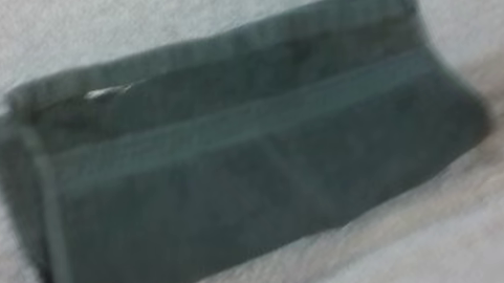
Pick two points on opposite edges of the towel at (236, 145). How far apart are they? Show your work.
True span: about 13.5 cm
Edges: (195, 40), (277, 246)
Span in the image = sqrt((277 - 195)^2 + (246 - 40)^2) = 222 px
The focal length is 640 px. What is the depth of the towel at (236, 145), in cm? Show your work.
Depth = focal length * true span / span in the image = 640 * 13.5 / 222 = 38.9 cm
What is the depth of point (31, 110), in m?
0.342
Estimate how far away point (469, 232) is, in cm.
44.2
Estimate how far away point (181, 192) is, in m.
0.365
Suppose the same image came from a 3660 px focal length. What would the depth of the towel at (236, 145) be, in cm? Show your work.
Depth = focal length * true span / span in the image = 3660 * 13.5 / 222 = 222.6 cm
